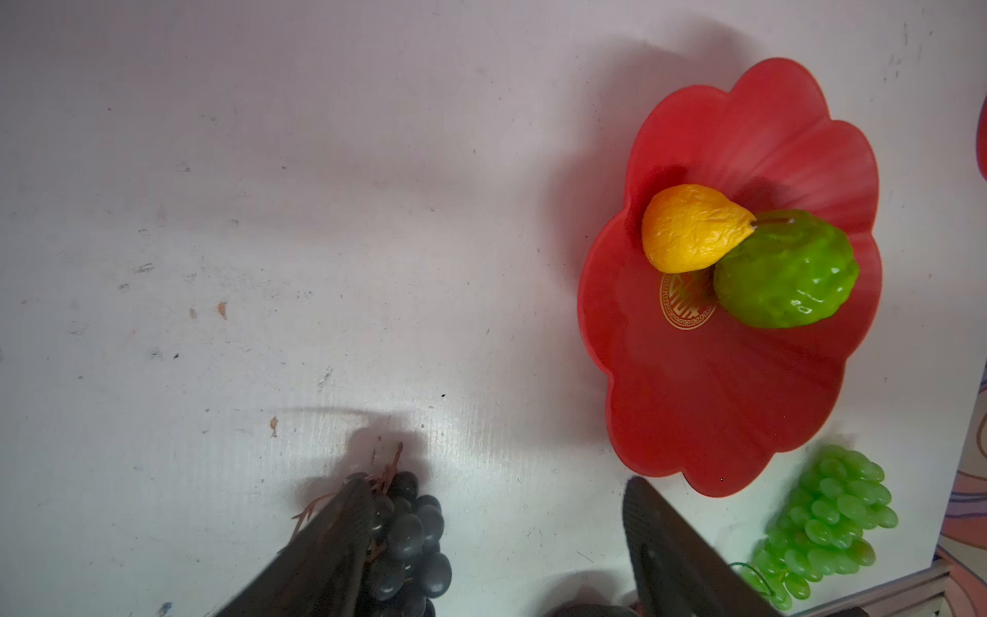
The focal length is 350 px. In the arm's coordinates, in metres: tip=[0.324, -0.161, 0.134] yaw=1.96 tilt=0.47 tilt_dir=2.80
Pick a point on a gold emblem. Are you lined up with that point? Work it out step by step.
Gold emblem: pixel (687, 294)
Going straight down, the gripper lands at: (426, 366)
Offset right in the image ≈ 0.197 m
Offset up in the image ≈ 0.035 m
Image right, in the arm's axes = (cos(yaw), sin(yaw)) = (cos(1.96), sin(1.96)) = (-0.379, 0.925)
Image up, in the arm's axes = (-sin(yaw), cos(yaw)) = (-0.925, -0.379)
Move = offset right × image right + offset up × image up = 0.197 × (-0.379, 0.925) + 0.035 × (-0.925, -0.379) = (-0.107, 0.169) m
Goal = tip + move = (0.324, -0.161) + (-0.107, 0.169) = (0.217, 0.008) m
Length of the move = √((-0.107)² + 0.169²) = 0.200 m
Lined up (within 0.02 m)? 0.200 ≥ 0.02, so no
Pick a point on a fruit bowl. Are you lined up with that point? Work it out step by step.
Fruit bowl: pixel (721, 393)
Going straight down, the gripper lands at: (426, 366)
Offset right in the image ≈ 0.228 m
Offset up in the image ≈ -0.039 m
Image right, in the arm's axes = (cos(yaw), sin(yaw)) = (cos(1.96), sin(1.96)) = (-0.379, 0.925)
Image up, in the arm's axes = (-sin(yaw), cos(yaw)) = (-0.925, -0.379)
Move = offset right × image right + offset up × image up = 0.228 × (-0.379, 0.925) + (-0.039) × (-0.925, -0.379) = (-0.050, 0.226) m
Goal = tip + move = (0.324, -0.161) + (-0.050, 0.226) = (0.274, 0.065) m
Length of the move = √((-0.050)² + 0.226²) = 0.231 m
Lined up (within 0.02 m)? 0.231 ≥ 0.02, so no
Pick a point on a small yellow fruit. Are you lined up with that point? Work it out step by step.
Small yellow fruit: pixel (694, 223)
Going straight down, the gripper lands at: (426, 366)
Offset right in the image ≈ 0.147 m
Offset up in the image ≈ 0.079 m
Image right, in the arm's axes = (cos(yaw), sin(yaw)) = (cos(1.96), sin(1.96)) = (-0.379, 0.925)
Image up, in the arm's axes = (-sin(yaw), cos(yaw)) = (-0.925, -0.379)
Move = offset right × image right + offset up × image up = 0.147 × (-0.379, 0.925) + 0.079 × (-0.925, -0.379) = (-0.129, 0.106) m
Goal = tip + move = (0.324, -0.161) + (-0.129, 0.106) = (0.195, -0.055) m
Length of the move = √((-0.129)² + 0.106²) = 0.167 m
Lined up (within 0.02 m)? 0.167 ≥ 0.02, so no
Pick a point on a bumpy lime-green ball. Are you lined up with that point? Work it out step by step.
Bumpy lime-green ball: pixel (786, 277)
Going straight down, the gripper lands at: (426, 366)
Offset right in the image ≈ 0.215 m
Offset up in the image ≈ 0.050 m
Image right, in the arm's axes = (cos(yaw), sin(yaw)) = (cos(1.96), sin(1.96)) = (-0.379, 0.925)
Image up, in the arm's axes = (-sin(yaw), cos(yaw)) = (-0.925, -0.379)
Move = offset right × image right + offset up × image up = 0.215 × (-0.379, 0.925) + 0.050 × (-0.925, -0.379) = (-0.128, 0.180) m
Goal = tip + move = (0.324, -0.161) + (-0.128, 0.180) = (0.196, 0.019) m
Length of the move = √((-0.128)² + 0.180²) = 0.221 m
Lined up (within 0.02 m)? 0.221 ≥ 0.02, so no
